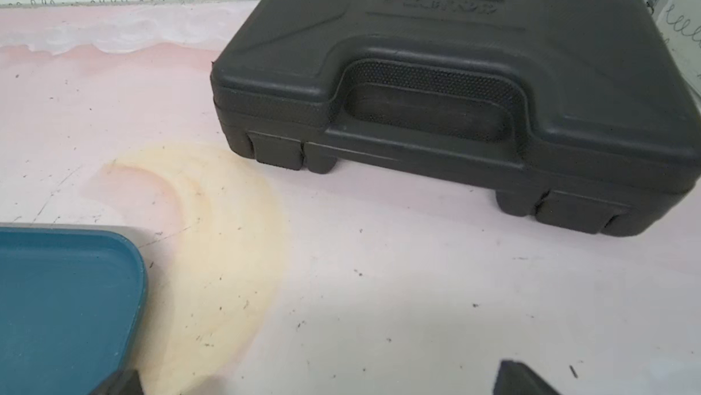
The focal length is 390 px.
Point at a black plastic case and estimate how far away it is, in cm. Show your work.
Position in the image: (474, 66)
Endpoints: (247, 19), (700, 116)
Size in the image = sqrt((700 - 247)**2 + (116 - 19)**2) = 463 px
True size ~ 22.9 cm
Distance = focal length * true size / size in the image = 390 * 22.9 / 463 = 19.3 cm
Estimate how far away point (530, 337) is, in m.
0.171
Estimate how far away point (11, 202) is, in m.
0.235
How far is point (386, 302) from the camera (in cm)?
18.4
